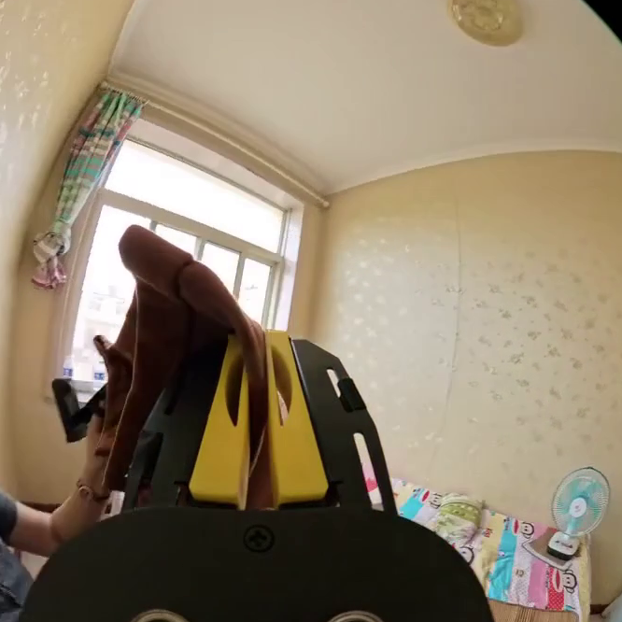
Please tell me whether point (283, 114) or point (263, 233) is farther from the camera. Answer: Out of point (283, 114) and point (263, 233), the one further from the camera is point (263, 233).
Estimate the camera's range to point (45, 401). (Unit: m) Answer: From where the picture was taken, point (45, 401) is about 0.97 meters away.
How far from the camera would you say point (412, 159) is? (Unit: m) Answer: Measured from the camera, point (412, 159) is 2.23 meters away.
